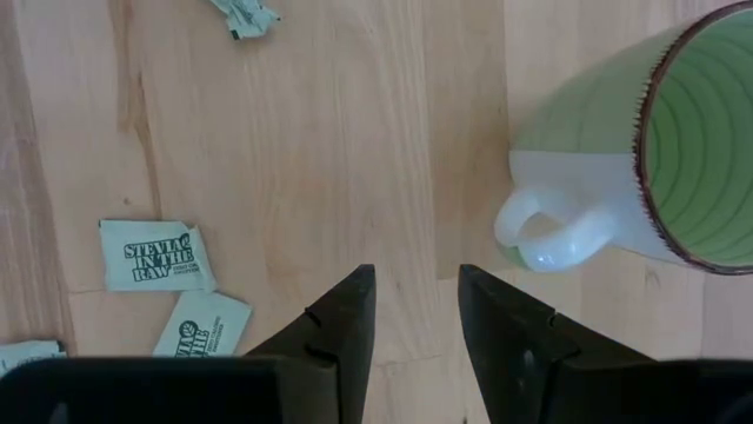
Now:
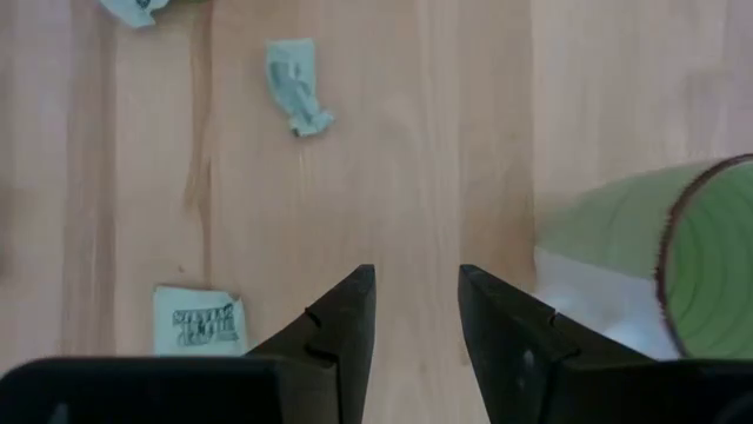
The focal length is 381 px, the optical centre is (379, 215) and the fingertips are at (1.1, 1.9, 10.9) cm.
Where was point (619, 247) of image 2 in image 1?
[596, 128]
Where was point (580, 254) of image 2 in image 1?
[556, 145]
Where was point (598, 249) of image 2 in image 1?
[575, 135]
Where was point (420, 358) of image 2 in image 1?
[395, 277]
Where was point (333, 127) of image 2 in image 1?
[279, 29]
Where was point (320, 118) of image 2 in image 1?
[261, 16]
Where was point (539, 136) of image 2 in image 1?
[511, 25]
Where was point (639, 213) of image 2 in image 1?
[617, 87]
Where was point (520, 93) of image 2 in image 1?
out of view
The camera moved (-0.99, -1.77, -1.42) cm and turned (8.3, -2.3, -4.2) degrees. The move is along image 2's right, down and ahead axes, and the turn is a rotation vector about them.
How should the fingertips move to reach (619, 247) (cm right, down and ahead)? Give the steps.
In image 1: (596, 128)
Lens distortion: small
Without the rotation = (596, 128) rotated by (-8.3, 2.3, 4.2) degrees = (616, 200)
Shift in y = 200 - 247 = -47 px
Pixels from centre = 200 - 215 = -15 px
Depth = (focal length × move down - pixels from centre × move ahead) / shift = (381 × (-1.77) - (-15) × (-1.42)) / (-47) = (-674.37 - 21.3) / (-47) = -695.67 / (-47) = 14.8 cm
Right of the camera = (x - centre x) × depth / focal length = (619 - 379) × 14.8 / 381 = 9.3 cm
Down from the camera = (y - centre y) × depth / focal length = (247 - 215) × 14.8 / 381 = 1.2 cm
Offset = (right, down, depth) - fingertips = (9.3, 1.2, 14.8) - (1.1, 1.9, 10.9) = (8.2, -0.7, 3.9) cm
Is that point where the fingertips would close? no
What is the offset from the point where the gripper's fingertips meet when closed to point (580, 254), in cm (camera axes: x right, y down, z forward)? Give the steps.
In image 1: (556, 145)
Lens distortion: small
Without the rotation = (556, 145) rotated by (-8.3, 2.3, 4.2) degrees = (575, 214)
Shift in y = 214 - 254 = -40 px
Pixels from centre = 214 - 215 = -1 px
Depth = (focal length × move down - pixels from centre × move ahead) / shift = (381 × (-1.77) - (-1) × (-1.42)) / (-40) = (-674.37 - 1.42) / (-40) = -675.79 / (-40) = 16.9 cm
Right of the camera = (x - centre x) × depth / focal length = (580 - 379) × 16.9 / 381 = 8.9 cm
Down from the camera = (y - centre y) × depth / focal length = (254 - 215) × 16.9 / 381 = 1.7 cm
Offset = (right, down, depth) - fingertips = (8.9, 1.7, 16.9) - (1.1, 1.9, 10.9) = (7.8, -0.2, 6.0) cm
Is that point where the fingertips would close? no
